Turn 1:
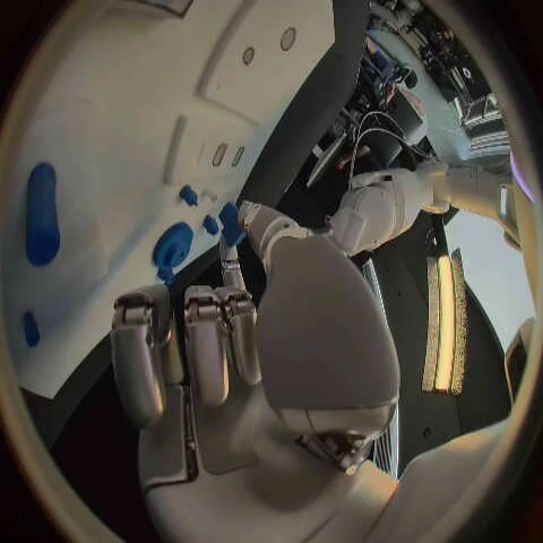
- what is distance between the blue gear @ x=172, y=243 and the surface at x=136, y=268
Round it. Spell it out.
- two inches
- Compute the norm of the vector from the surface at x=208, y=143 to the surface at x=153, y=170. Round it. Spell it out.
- two inches
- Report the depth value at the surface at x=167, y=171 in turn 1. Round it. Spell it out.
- four inches
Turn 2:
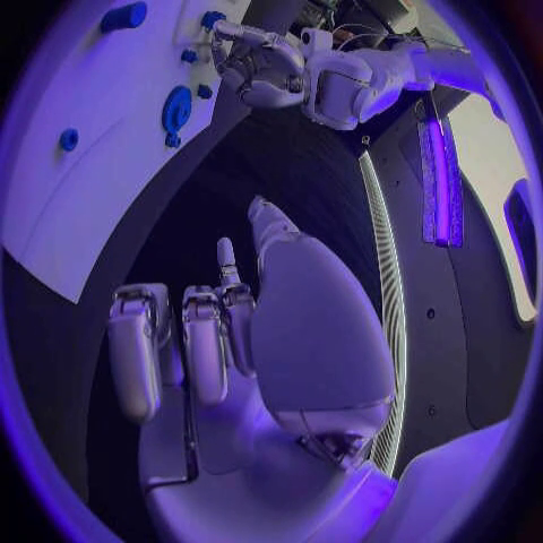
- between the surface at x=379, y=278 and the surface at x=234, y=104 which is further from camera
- the surface at x=379, y=278
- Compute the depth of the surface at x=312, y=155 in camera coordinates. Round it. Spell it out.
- fifty inches
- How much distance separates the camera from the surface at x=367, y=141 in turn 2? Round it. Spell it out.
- seventy-three inches
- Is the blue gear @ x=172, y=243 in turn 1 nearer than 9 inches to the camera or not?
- yep
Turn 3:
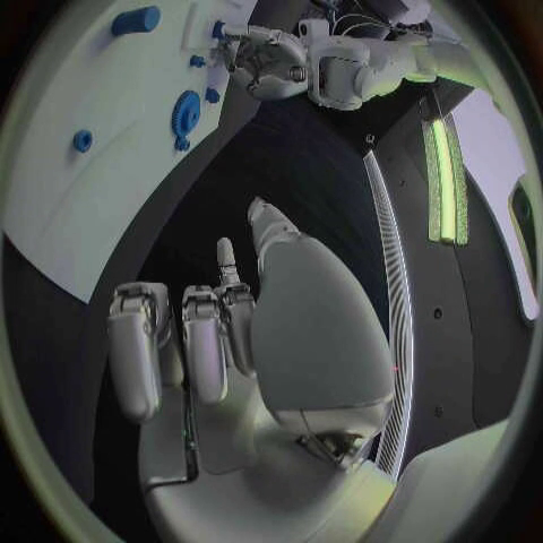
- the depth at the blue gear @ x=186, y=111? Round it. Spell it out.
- six inches
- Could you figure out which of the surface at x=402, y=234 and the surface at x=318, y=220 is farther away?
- the surface at x=402, y=234
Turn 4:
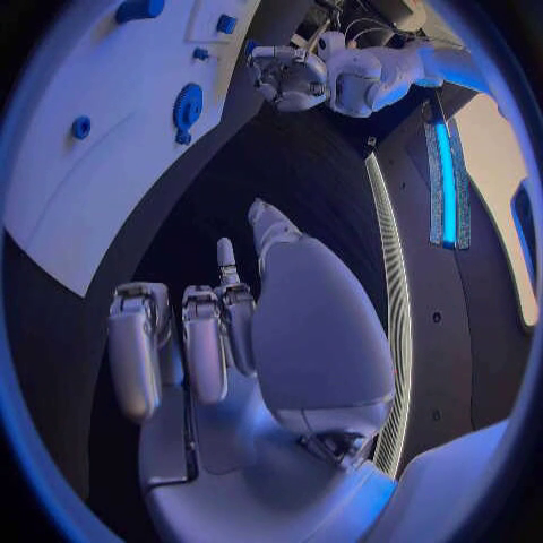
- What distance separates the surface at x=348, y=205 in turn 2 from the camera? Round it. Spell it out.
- fifty-two inches
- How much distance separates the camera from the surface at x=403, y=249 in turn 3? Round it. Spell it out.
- forty-three inches
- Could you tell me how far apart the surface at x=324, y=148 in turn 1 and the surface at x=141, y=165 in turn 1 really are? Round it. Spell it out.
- sixty-one inches
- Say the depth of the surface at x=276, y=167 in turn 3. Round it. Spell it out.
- thirty-eight inches
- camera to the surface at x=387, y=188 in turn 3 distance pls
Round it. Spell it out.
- fifty-six inches
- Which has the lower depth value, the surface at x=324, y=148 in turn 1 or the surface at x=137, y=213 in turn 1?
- the surface at x=137, y=213 in turn 1
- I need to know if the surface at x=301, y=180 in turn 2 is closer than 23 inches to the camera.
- nope
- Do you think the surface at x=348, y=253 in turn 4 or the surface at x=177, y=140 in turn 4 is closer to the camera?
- the surface at x=177, y=140 in turn 4
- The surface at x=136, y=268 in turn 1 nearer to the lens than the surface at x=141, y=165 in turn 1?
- nope
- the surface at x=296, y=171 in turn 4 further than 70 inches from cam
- nope
